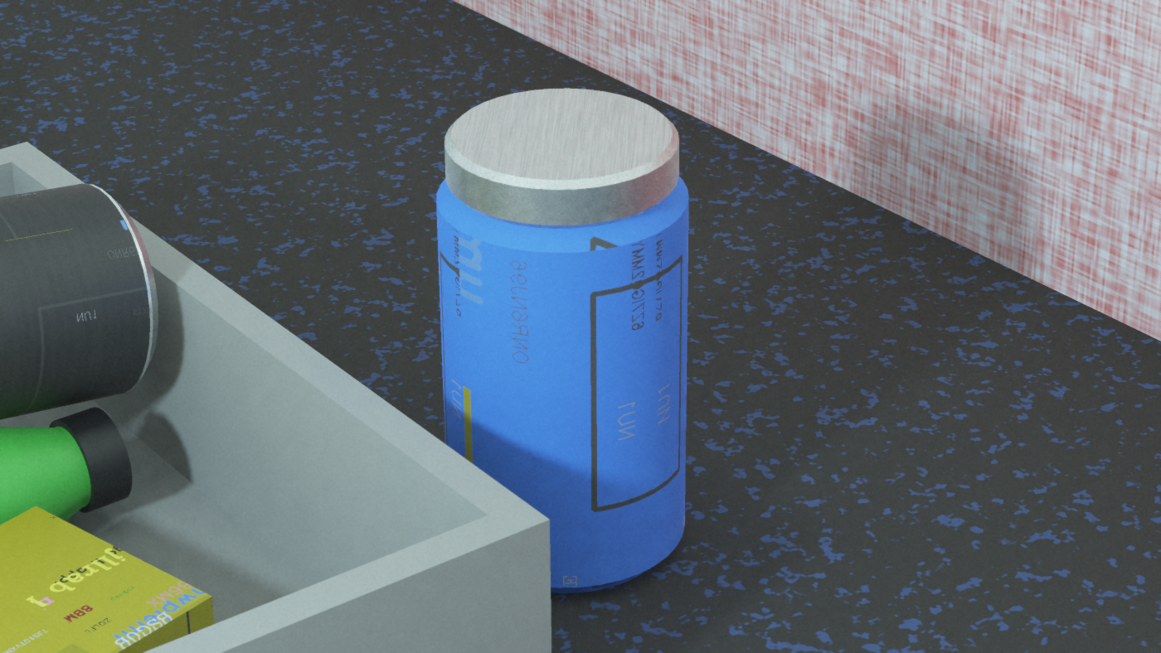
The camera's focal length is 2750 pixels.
how far away is the jar at <570, 321> from the camera in this shot
Give it in inches. Digits only. 30.4
Give me the depth of pixel <630, 6>. Give it in inches. Digits only. 44.9
Camera-to-pixel <60, 440> range? Give it in inches. Digits only. 32.7
What's the camera depth reading for pixel <820, 151>? Give it in inches. Digits only. 42.2
What's the distance to pixel <582, 168> from the camera position? Give it in inches. Digits only. 30.0
Depth estimate for pixel <162, 411>, please. Give it in inches. Digits only. 34.5
